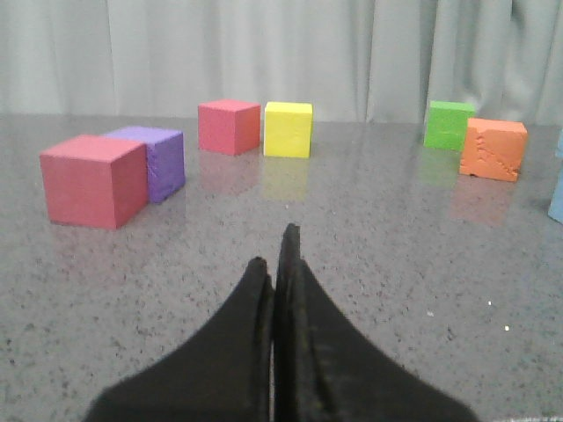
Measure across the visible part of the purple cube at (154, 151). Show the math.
Real size: about 7.2 cm
Edges: (138, 127), (179, 187)
Size in pixels = sqrt((179 - 138)^2 + (187 - 127)^2) = 73 px
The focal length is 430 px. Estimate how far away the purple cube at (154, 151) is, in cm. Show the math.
Depth = focal length * real size / size in pixels = 430 * 7.2 / 73 = 42.4 cm
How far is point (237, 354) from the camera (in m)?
0.067
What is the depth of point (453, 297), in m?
0.285
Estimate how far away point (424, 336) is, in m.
0.248
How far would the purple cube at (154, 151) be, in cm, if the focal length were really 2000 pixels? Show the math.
Depth = focal length * real size / size in pixels = 2000 * 7.2 / 73 = 197.3 cm
